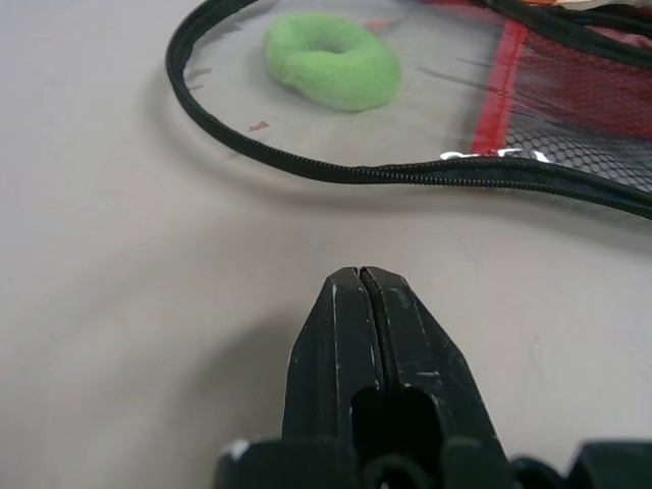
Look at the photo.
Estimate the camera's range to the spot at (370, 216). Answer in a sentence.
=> The depth is 147 millimetres.
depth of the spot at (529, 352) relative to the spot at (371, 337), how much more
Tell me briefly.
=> About 54 millimetres further away.
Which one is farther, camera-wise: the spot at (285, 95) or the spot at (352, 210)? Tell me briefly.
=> Probably the spot at (285, 95).
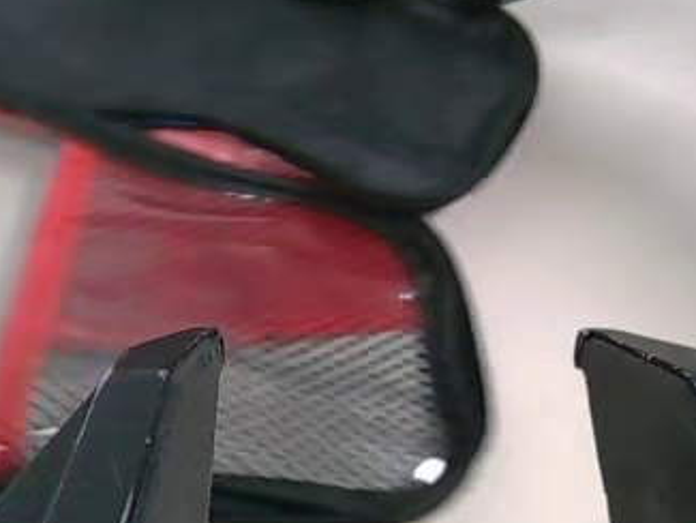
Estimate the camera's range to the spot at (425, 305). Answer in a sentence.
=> The depth is 243 millimetres.
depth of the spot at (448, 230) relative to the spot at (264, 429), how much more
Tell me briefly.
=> About 63 millimetres further away.
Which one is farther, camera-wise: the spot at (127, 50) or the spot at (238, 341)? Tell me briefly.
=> Probably the spot at (127, 50).
